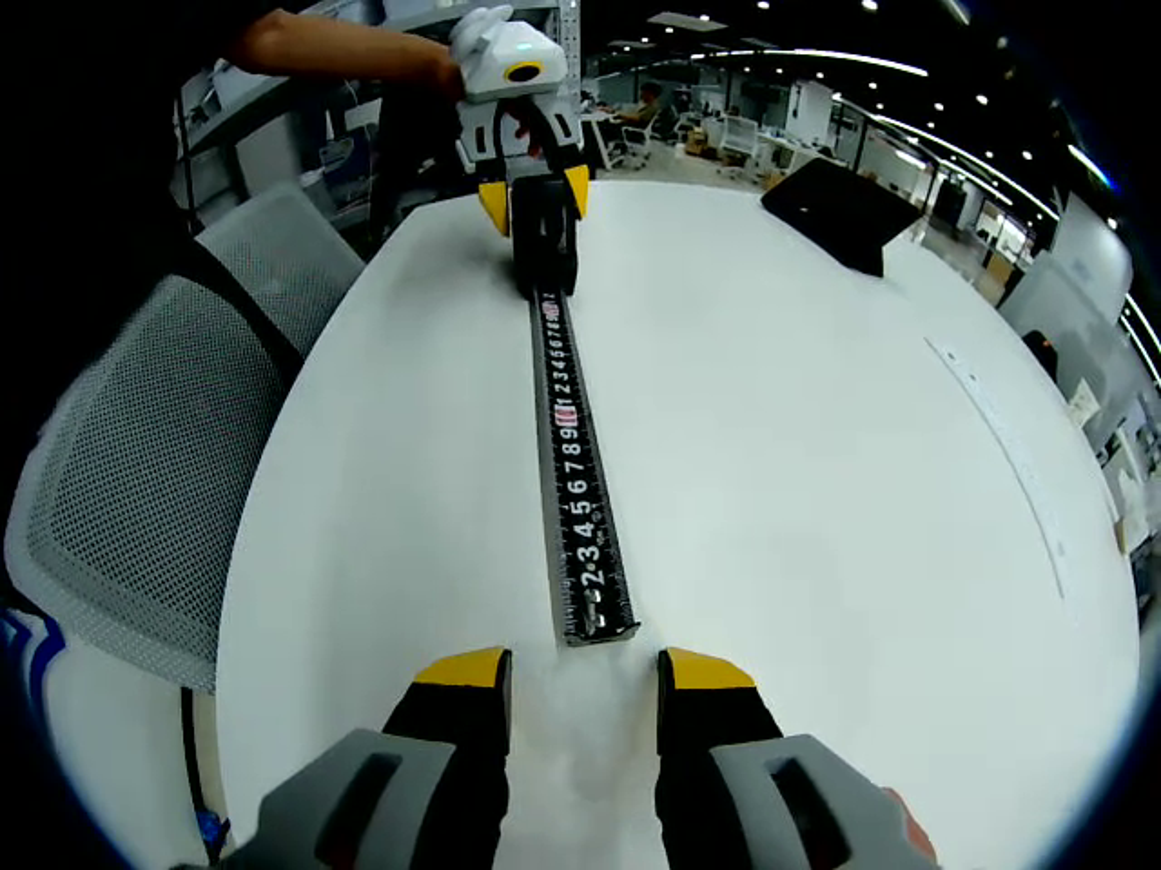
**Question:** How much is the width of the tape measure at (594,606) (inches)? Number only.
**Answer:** 1.0

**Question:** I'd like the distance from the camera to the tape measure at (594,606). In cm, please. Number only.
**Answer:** 12.9

